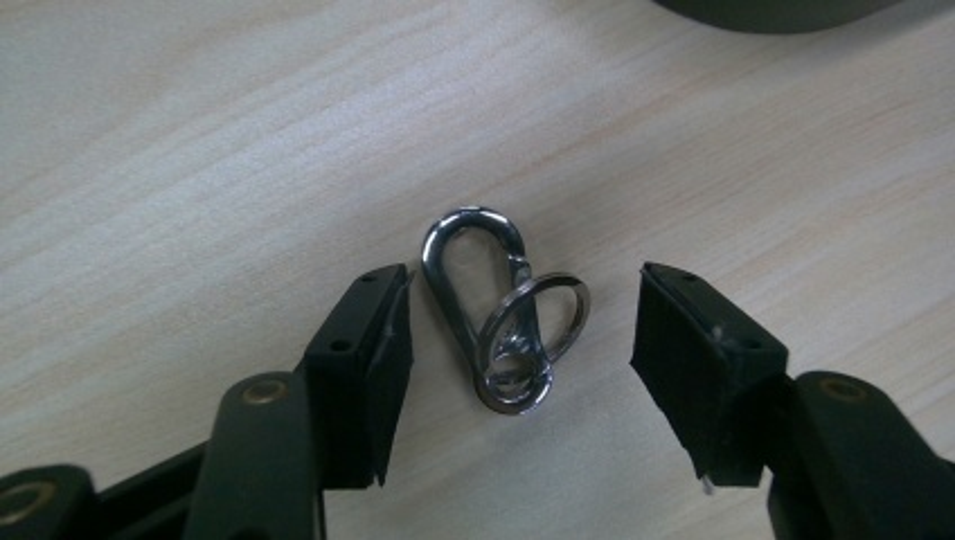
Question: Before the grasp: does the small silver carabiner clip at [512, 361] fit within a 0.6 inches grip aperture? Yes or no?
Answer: No.

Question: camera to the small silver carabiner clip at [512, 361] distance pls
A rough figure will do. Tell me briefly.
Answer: Depth: 5 inches.

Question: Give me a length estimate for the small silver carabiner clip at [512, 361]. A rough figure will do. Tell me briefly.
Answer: 2 inches or so.

